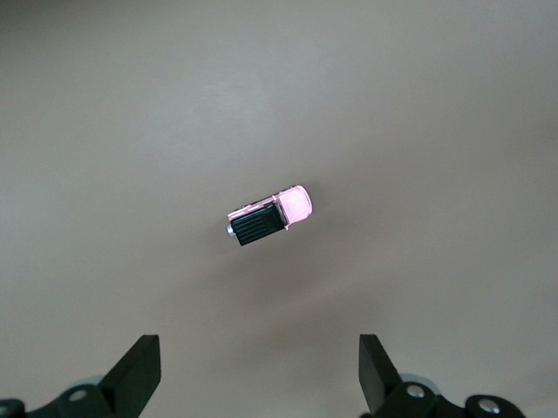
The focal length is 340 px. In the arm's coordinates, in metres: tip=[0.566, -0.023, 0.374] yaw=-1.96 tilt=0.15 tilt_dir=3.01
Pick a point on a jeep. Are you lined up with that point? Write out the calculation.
Jeep: pixel (268, 219)
Going straight down, the gripper lands at: (265, 197)
Gap right in the image ≈ 0.003 m
Gap up in the image ≈ -0.025 m
Image right, in the arm's axes = (cos(yaw), sin(yaw)) = (cos(-1.96), sin(-1.96)) = (-0.379, -0.925)
Image up, in the arm's axes = (-sin(yaw), cos(yaw)) = (0.925, -0.379)
Move = gap right * image right + gap up * image up = 0.003 * (-0.379, -0.925) + (-0.025) * (0.925, -0.379) = (-0.024, 0.007) m
Goal = tip + move = (0.566, -0.023) + (-0.024, 0.007) = (0.542, -0.016) m
Distance to move = sqrt((-0.024)^2 + 0.007^2) = 0.025 m
Lined up (within 0.02 m)? 0.025 >= 0.02, so no
